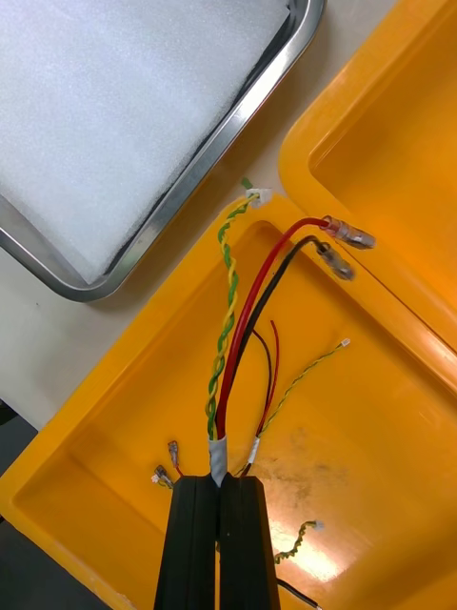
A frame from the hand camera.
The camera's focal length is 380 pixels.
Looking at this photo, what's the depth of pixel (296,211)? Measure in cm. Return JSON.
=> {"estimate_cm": 19.1}
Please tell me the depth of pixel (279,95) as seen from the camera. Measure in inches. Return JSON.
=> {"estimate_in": 9.5}
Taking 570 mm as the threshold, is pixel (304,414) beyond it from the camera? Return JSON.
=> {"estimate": false}
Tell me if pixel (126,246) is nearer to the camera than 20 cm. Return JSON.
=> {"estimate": false}
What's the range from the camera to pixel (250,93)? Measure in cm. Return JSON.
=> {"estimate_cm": 21.4}
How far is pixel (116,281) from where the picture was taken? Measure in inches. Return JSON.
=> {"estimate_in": 10.1}
